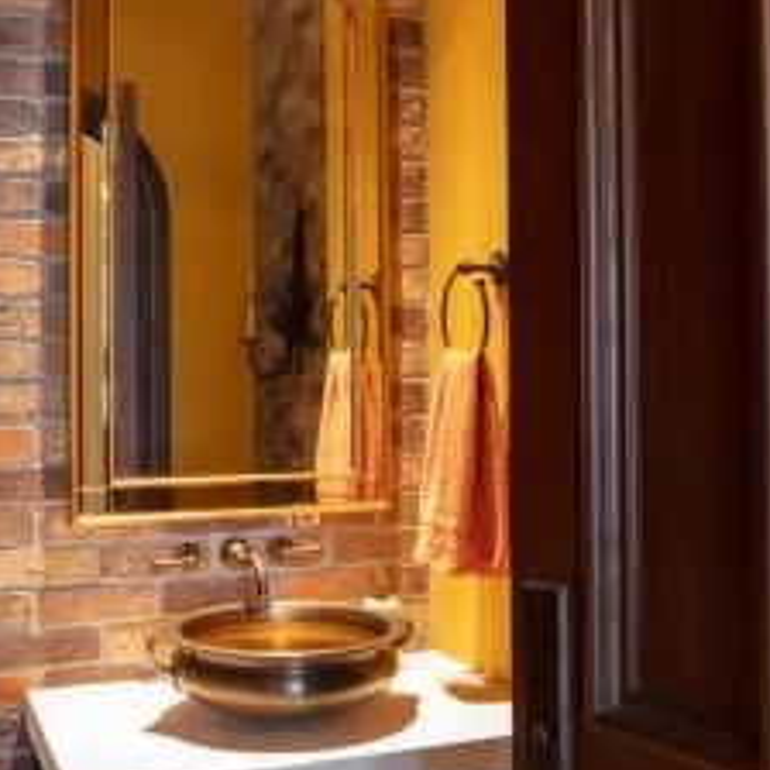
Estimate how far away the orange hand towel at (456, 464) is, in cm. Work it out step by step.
Edges: (474, 349), (460, 577)
Actual size ≈ 38.3 cm
Size in the image = √((474 − 460)² + (577 − 349)²) = 228 px
Focal length ≈ 1290 px
Depth = focal length × actual size ÷ size in the image = 1290 × 38.3 ÷ 228 = 216.7 cm
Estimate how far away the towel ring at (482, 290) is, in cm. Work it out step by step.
Edges: (480, 262), (480, 352)
Actual size ≈ 16.4 cm
Size in the image = 352 − 262 = 90 px
Depth = focal length × actual size ÷ size in the image = 1290 × 16.4 ÷ 90 = 235.1 cm
